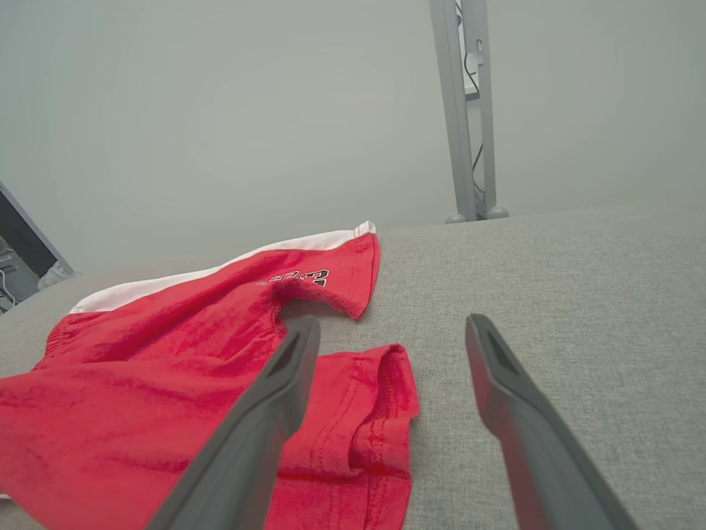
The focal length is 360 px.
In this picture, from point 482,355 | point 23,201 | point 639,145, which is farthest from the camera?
point 23,201

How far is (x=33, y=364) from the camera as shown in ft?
1.244

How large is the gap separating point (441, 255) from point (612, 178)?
41.6cm

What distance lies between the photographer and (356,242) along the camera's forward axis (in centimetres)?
35.7

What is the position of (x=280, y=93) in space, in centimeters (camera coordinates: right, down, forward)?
(-11.7, -27.9, 59.8)

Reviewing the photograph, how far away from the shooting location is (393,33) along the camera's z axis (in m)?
0.510

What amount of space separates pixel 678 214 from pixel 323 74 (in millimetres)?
500

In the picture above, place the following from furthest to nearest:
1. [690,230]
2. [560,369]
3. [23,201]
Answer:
[23,201], [690,230], [560,369]

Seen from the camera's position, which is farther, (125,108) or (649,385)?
(125,108)

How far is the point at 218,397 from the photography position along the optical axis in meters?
0.221

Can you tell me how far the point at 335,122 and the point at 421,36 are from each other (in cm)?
18.2

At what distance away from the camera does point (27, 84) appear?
685 mm

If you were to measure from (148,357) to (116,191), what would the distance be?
2.119 feet

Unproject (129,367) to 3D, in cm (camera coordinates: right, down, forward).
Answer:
(-14.7, 6.8, 25.2)

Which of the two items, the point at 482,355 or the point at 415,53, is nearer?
the point at 482,355

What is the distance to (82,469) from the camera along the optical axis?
0.660ft

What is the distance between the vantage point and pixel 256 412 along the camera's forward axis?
0.075 meters

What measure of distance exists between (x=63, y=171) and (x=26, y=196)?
0.505ft

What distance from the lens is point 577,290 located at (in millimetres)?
233

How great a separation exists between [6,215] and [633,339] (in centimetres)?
159.1

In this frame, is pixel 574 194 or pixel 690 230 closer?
pixel 690 230

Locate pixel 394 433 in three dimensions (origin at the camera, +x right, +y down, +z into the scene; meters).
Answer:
(0.019, 0.075, 0.162)

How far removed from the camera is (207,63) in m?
0.598
